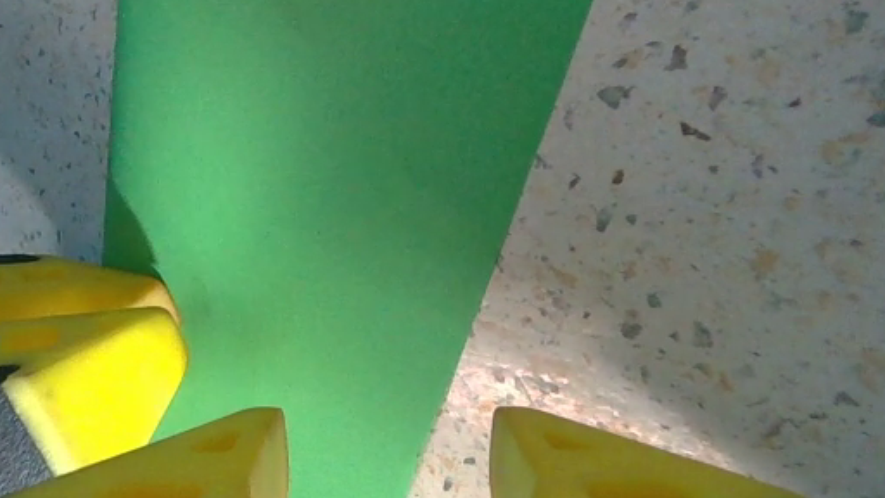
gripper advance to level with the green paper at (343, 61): 2 inches
